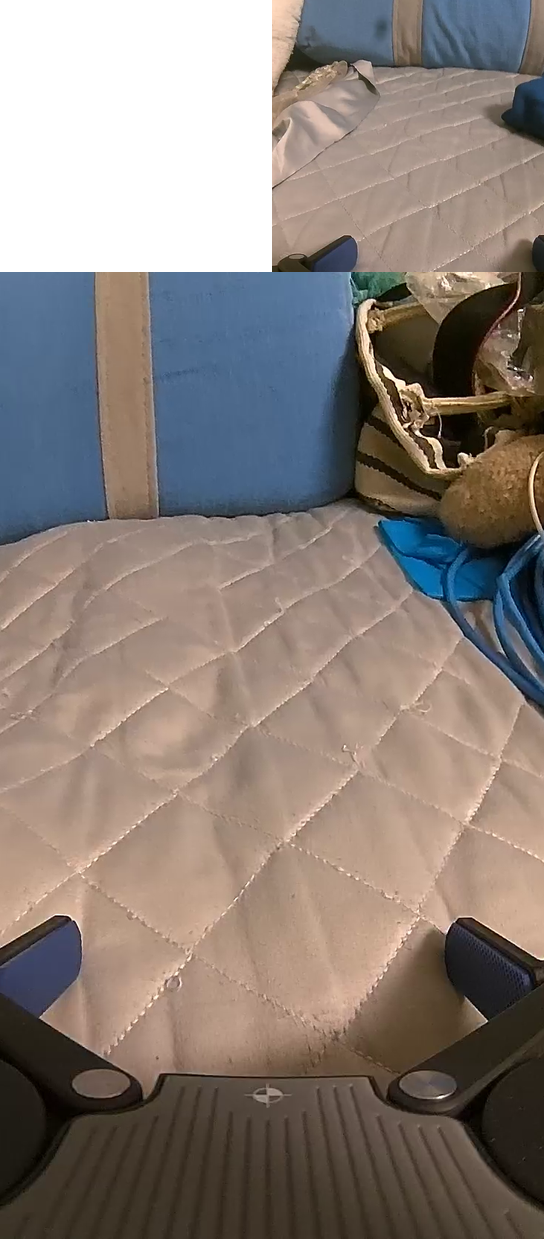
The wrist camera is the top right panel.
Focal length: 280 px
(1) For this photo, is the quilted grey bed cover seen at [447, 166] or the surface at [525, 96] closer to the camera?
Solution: the quilted grey bed cover seen at [447, 166]
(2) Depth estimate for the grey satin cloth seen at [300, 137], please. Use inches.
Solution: 9.3 inches
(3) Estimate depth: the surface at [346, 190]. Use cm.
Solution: 19.1 centimeters
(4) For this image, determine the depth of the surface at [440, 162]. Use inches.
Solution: 8.4 inches
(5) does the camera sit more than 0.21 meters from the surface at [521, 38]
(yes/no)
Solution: yes
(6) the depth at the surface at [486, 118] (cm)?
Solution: 28.0 centimeters
